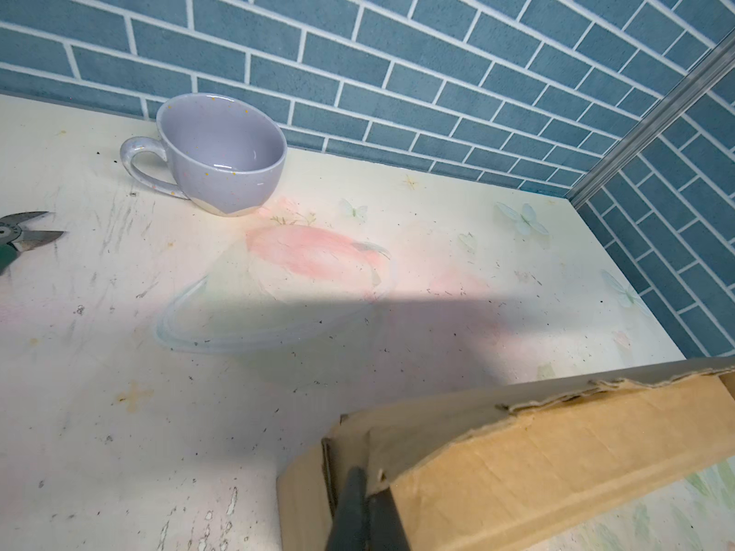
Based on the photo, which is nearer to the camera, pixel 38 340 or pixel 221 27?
pixel 38 340

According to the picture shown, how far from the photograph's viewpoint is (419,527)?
9.6 cm

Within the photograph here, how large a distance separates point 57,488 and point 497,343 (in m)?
0.431

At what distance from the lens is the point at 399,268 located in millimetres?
416

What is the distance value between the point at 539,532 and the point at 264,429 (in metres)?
0.208

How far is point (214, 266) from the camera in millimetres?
319

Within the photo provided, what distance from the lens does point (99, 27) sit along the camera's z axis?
0.361m

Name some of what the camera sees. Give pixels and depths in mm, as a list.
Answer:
- lilac cup (220,153): 367 mm
- paper box (555,458): 119 mm

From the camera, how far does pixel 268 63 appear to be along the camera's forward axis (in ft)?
1.399

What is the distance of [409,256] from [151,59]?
0.392m

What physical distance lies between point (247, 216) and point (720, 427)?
0.416m

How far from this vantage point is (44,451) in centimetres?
19.4

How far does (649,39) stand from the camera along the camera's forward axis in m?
0.542

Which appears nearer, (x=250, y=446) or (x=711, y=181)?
(x=250, y=446)

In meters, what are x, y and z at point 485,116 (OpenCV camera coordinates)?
(0.210, -0.259, 0.574)

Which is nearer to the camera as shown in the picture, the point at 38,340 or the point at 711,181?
the point at 38,340

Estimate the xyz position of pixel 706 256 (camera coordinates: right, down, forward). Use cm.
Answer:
(63.7, -3.1, 59.4)

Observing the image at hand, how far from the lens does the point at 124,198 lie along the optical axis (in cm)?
32.8
